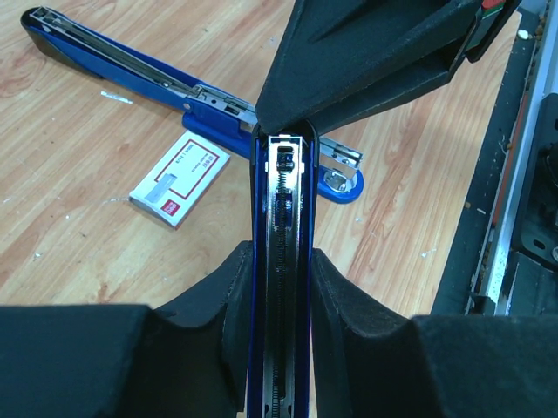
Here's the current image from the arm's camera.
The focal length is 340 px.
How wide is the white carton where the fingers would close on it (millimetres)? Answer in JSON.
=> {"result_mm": 39}
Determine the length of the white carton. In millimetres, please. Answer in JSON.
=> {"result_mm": 68}
